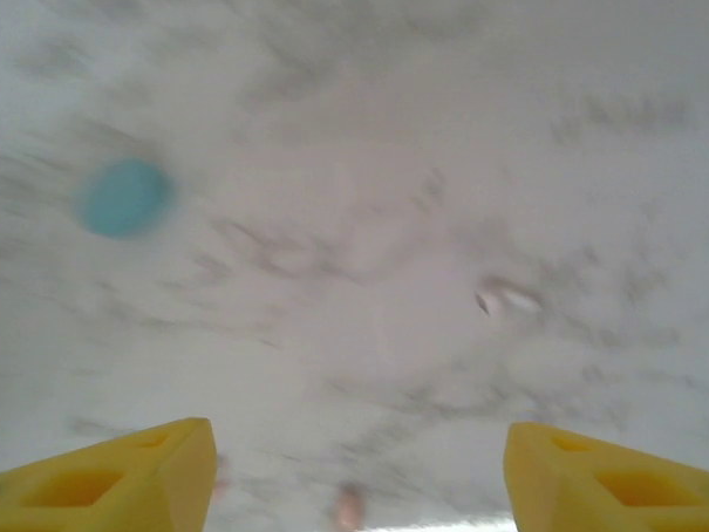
Input: Taking depth into account, what's the distance between the pink bud @ (348, 507) and the teal case @ (123, 196)?
Output: Roughly 236 mm in a straight line.
Input: Guess how far the surface at (686, 1) is from the lens.
Output: 232 mm from the camera.
Input: What distance separates the pink bud @ (348, 507) from the camera?
Output: Its depth is about 267 mm.
Input: Along the viewing direction, how far away is the surface at (261, 170)?
Output: The camera is 293 mm from the surface at (261, 170).
Input: Tell me which of the surface at (46, 406) and the teal case @ (123, 196) is more distant from the lens.
Output: That's the surface at (46, 406).
Input: camera to the surface at (458, 251) distance pls
Output: 260 mm or so.
Input: Let me know the depth of the surface at (543, 374).
Output: 247 mm from the camera.
Input: At what distance from the camera does the surface at (395, 16) appear?
Output: 273 mm.
